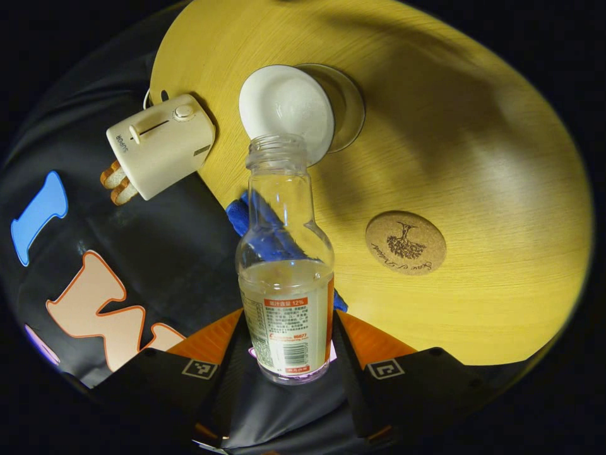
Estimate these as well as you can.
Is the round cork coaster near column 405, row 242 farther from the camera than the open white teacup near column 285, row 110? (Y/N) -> Y
